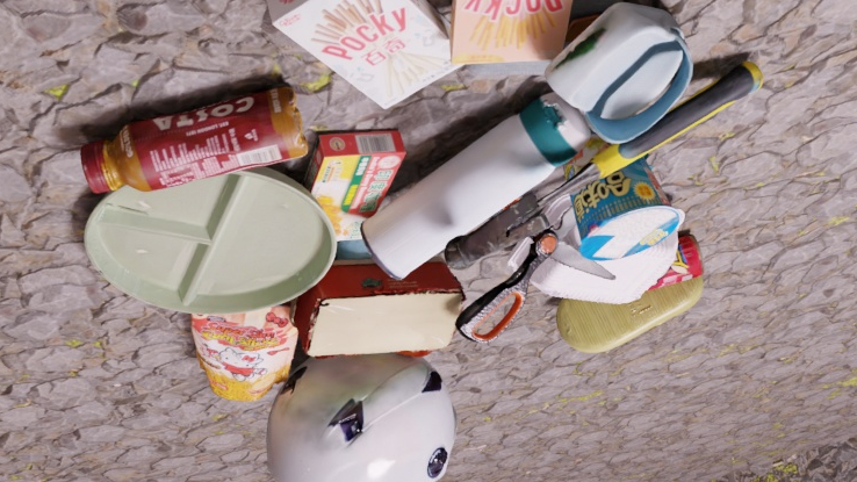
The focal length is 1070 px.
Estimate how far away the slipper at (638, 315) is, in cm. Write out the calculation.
Edge pixels: (555, 320), (701, 295)
True size parallel to the image plane ≈ 19.0 cm
Size in the image = √((701 - 555)² + (320 - 295)²) = 148 px
Depth = focal length × true size / size in the image = 1070 × 19.0 / 148 = 137.4 cm
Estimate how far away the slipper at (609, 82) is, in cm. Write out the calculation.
Edge pixels: (581, 113), (675, 20)
True size parallel to the image plane ≈ 10.3 cm
Size in the image = √((675 - 581)² + (113 - 20)²) = 132 px
Depth = focal length × true size / size in the image = 1070 × 10.3 / 132 = 83.5 cm
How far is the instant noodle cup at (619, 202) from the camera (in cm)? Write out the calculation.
Edge pixels: (576, 243), (667, 197)
True size parallel to the image plane ≈ 9.7 cm
Size in the image = √((667 - 576)² + (243 - 197)²) = 102 px
Depth = focal length × true size / size in the image = 1070 × 9.7 / 102 = 101.8 cm
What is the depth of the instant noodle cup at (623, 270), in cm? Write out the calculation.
Edge pixels: (545, 294), (681, 210)
True size parallel to the image plane ≈ 17.7 cm
Size in the image = √((681 - 545)² + (294 - 210)²) = 160 px
Depth = focal length × true size / size in the image = 1070 × 17.7 / 160 = 118.4 cm
